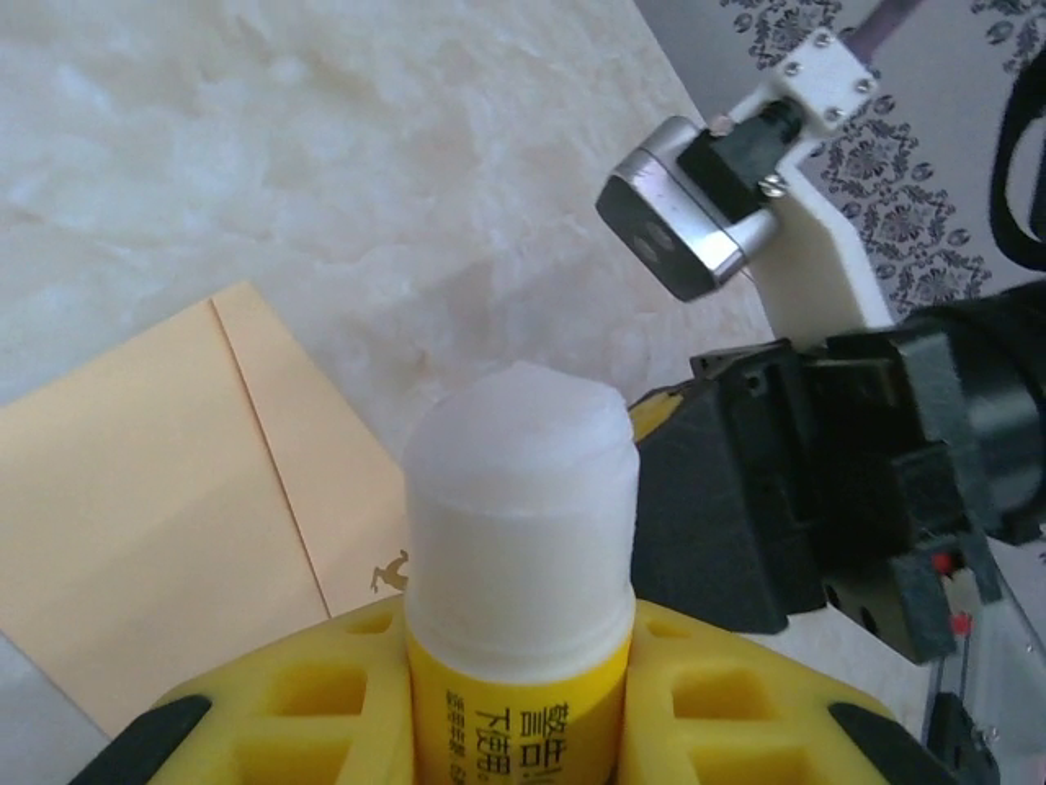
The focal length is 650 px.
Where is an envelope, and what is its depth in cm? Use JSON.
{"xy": [201, 502], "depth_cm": 18.3}
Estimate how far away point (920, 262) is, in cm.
52.3
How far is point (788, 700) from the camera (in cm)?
6.5
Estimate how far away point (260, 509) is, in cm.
19.3
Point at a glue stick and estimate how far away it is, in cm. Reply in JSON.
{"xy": [520, 465], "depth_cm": 5.8}
